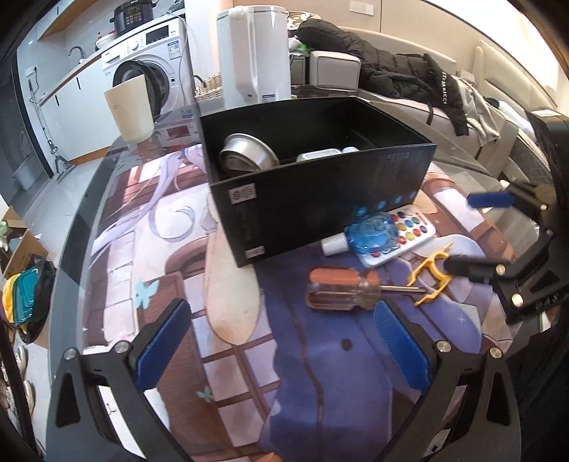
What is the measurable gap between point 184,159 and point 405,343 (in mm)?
297

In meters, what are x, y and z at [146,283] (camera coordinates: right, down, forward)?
(-0.107, 0.037, 0.144)

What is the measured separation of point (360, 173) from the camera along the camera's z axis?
0.128m

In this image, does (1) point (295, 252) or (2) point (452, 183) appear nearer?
(1) point (295, 252)

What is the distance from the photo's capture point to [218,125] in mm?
175

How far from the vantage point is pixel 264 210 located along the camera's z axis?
12.2 centimetres

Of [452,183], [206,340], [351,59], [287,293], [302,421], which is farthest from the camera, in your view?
[351,59]

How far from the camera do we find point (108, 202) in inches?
8.28

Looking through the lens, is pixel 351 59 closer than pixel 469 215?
No

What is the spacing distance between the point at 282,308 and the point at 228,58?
39.5cm

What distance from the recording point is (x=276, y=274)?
0.150 m

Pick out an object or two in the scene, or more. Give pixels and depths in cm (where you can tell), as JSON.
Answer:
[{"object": "steel bowl", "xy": [247, 156], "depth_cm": 16.2}, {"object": "white kettle", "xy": [254, 53]}, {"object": "blue clear-headed bottle", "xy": [370, 235]}, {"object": "orange-handled screwdriver", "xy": [341, 290], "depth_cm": 11.7}, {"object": "black jacket", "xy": [391, 71], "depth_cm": 78.6}, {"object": "black box", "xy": [320, 199], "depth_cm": 13.2}]

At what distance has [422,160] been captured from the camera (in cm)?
14.2

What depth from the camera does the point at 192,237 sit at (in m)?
0.172

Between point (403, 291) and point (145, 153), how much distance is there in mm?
386

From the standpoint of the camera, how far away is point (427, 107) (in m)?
0.763

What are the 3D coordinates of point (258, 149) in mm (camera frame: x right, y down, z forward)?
(-20, -69, 165)

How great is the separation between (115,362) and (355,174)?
15.4 cm
